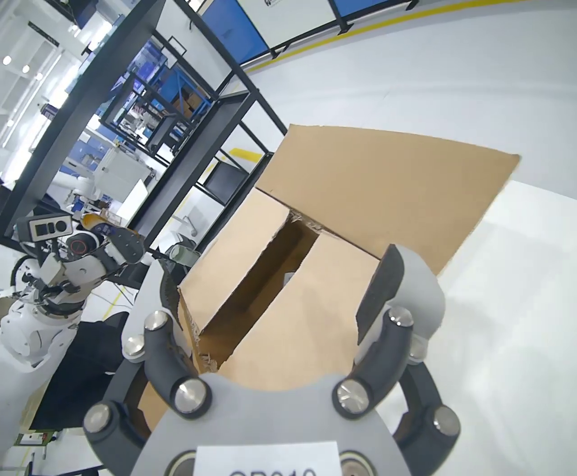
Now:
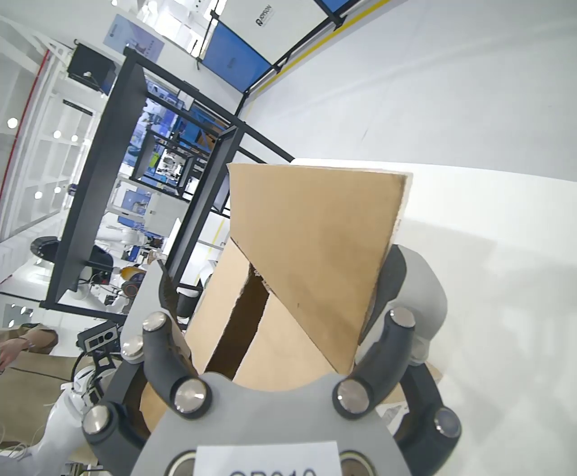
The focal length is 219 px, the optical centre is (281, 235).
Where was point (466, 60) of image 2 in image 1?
[451, 96]
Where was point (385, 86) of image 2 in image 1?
[376, 100]
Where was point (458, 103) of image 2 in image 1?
[437, 132]
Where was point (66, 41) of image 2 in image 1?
out of view
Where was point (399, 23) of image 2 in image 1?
[399, 47]
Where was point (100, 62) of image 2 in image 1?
out of view
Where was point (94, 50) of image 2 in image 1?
out of view
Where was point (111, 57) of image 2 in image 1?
out of view
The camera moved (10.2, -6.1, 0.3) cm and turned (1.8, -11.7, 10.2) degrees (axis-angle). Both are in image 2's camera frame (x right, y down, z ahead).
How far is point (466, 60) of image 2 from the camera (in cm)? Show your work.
Match in image 1: (451, 96)
Lens distortion: too large to triangulate
Estimated depth ≈ 91.8 cm
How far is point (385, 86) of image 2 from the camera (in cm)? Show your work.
Match in image 1: (376, 100)
Lens distortion: too large to triangulate
Estimated depth ≈ 130.1 cm
